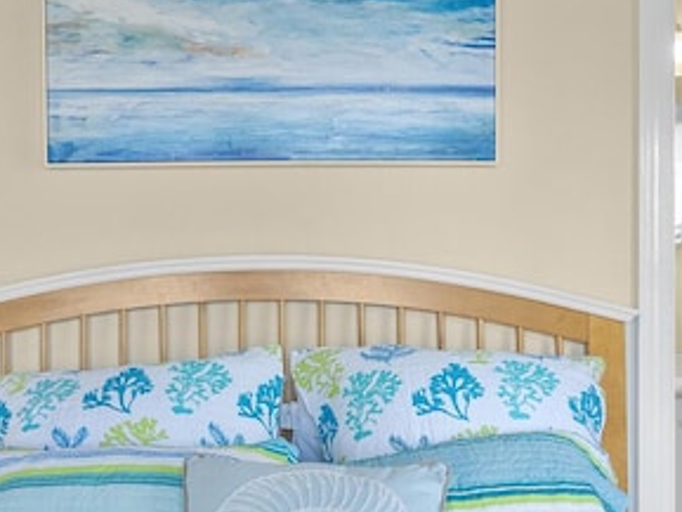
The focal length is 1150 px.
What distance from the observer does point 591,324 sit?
102 inches

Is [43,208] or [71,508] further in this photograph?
[43,208]

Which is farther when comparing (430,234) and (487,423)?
(430,234)

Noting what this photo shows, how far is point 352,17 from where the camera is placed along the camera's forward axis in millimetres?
2606

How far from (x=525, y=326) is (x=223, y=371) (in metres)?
0.71

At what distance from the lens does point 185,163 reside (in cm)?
259

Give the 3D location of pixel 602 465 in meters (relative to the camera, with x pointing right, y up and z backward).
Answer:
(0.50, -0.40, -2.18)

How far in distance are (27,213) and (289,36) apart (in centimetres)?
71

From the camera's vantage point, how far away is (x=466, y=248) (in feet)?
8.55

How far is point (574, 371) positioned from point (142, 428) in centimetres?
87

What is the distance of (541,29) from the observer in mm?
2642

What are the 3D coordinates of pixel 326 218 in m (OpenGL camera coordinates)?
(-0.03, 0.08, -2.59)

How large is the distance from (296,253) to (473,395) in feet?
1.90

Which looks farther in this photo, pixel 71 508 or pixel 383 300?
pixel 383 300

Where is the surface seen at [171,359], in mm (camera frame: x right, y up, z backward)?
(-383, -234, -2563)

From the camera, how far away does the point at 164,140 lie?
8.48ft

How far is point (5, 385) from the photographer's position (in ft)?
7.50

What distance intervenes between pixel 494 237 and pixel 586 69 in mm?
430

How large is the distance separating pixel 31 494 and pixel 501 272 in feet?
3.87

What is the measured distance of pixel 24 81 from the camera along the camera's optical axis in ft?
8.49

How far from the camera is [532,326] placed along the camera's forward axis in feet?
8.45
